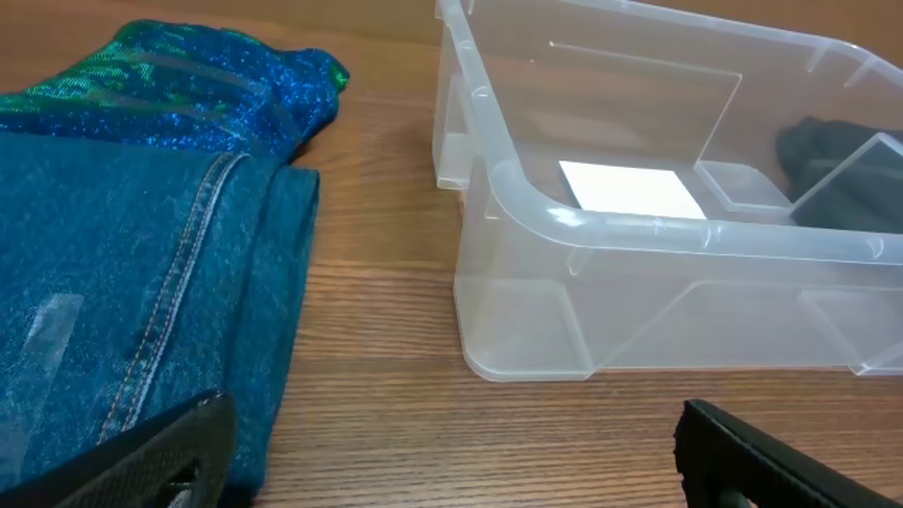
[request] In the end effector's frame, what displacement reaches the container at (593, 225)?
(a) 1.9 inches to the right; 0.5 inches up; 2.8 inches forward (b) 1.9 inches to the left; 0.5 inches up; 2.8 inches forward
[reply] (a) 1.9 inches to the right; 0.5 inches up; 2.8 inches forward
